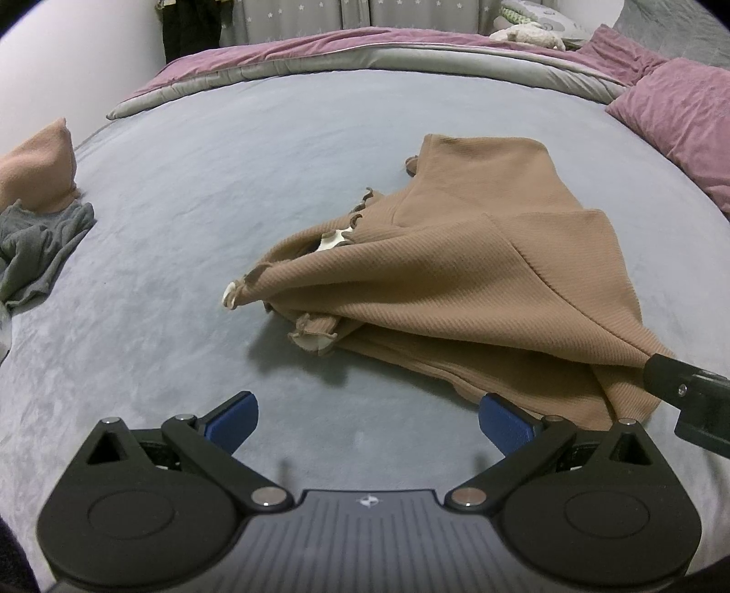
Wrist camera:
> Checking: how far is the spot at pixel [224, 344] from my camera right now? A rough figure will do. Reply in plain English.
Looking through the camera, the spot at pixel [224, 344] is about 9 in away.
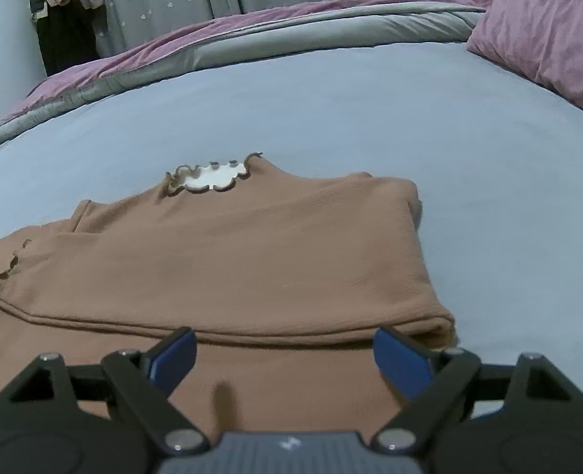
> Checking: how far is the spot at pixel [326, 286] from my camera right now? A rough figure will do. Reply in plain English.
Looking through the camera, the spot at pixel [326, 286] is about 8 in away.
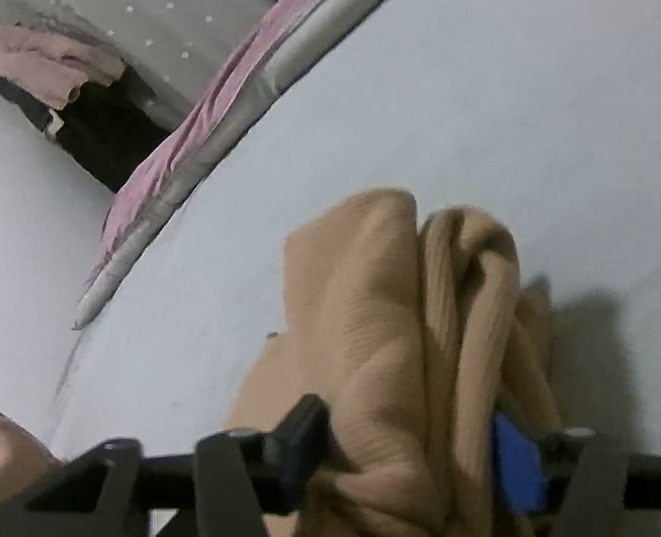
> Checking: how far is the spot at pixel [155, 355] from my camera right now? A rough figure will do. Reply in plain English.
Looking through the camera, the spot at pixel [155, 355] is about 27 in away.
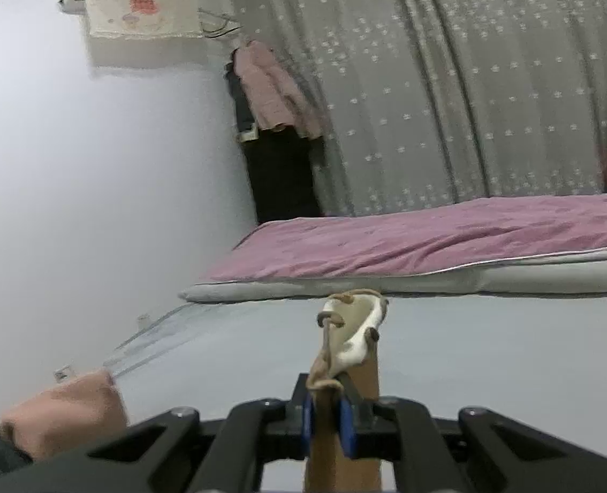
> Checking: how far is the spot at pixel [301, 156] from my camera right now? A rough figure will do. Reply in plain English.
Looking through the camera, the spot at pixel [301, 156] is about 96 in away.
